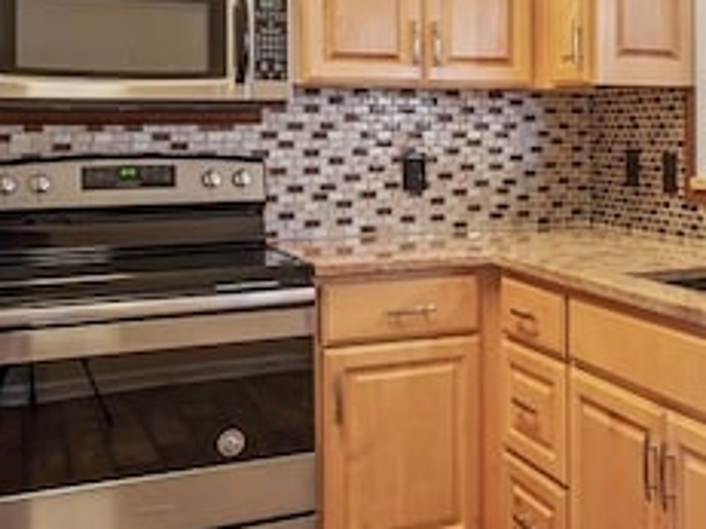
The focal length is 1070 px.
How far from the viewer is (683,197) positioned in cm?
287

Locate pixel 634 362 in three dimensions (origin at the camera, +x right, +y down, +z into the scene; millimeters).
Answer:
(565, 199, 2120)

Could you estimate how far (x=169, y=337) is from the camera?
2.50m

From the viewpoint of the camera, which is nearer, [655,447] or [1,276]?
[655,447]

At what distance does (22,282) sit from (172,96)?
21.6 inches

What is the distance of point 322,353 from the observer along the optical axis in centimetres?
265

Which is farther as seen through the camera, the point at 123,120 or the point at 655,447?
the point at 123,120

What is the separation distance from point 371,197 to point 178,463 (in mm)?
1004

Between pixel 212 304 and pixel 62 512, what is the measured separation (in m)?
0.52

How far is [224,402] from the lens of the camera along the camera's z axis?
2.57 metres

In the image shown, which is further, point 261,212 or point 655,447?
point 261,212

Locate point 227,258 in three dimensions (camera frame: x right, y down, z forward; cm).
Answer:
(-31, -2, 293)

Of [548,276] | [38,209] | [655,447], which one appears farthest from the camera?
[38,209]

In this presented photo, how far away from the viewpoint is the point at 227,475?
102 inches

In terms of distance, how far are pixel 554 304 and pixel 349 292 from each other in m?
0.51

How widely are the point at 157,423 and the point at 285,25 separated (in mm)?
1005

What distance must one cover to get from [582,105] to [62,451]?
1.83 meters

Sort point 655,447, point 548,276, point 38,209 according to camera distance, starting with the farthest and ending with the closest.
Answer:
1. point 38,209
2. point 548,276
3. point 655,447

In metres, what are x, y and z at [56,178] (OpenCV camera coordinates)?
(-0.74, -0.23, 2.92)

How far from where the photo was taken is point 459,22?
292cm

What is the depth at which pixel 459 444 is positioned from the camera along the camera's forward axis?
2778mm

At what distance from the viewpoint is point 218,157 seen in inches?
120

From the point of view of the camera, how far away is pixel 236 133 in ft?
10.1
